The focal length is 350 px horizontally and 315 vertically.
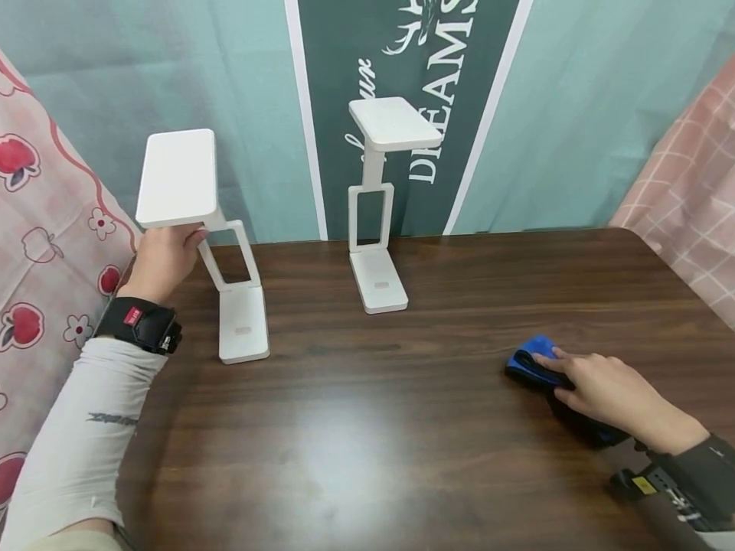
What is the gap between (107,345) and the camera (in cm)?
33.6

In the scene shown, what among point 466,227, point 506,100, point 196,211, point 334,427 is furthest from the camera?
point 466,227

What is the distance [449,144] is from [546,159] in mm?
172

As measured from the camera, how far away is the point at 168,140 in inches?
14.36

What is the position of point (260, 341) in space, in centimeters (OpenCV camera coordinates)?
(-16.2, 11.0, 52.1)

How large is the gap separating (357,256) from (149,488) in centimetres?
47.3

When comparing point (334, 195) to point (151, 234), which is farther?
point (334, 195)

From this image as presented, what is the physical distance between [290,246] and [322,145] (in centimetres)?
24.6

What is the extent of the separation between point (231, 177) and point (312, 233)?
0.200 metres

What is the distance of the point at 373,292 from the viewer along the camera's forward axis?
594 millimetres

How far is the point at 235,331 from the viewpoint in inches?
20.65

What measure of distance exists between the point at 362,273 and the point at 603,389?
368 mm

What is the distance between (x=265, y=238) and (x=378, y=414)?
0.419m

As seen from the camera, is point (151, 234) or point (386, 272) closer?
point (151, 234)

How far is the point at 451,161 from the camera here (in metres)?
0.600

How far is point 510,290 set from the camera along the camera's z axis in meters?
0.643

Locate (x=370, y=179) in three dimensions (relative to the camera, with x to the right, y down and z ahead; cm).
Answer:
(0.4, -16.2, 54.4)

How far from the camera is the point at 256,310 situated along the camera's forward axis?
55.6 cm

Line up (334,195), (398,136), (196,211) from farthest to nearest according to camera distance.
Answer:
(334,195), (398,136), (196,211)

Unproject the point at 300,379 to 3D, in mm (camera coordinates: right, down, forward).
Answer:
(-97, 165, 498)

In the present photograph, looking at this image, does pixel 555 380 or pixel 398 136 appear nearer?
pixel 398 136

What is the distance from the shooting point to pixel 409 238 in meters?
0.731

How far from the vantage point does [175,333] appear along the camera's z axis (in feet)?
1.354
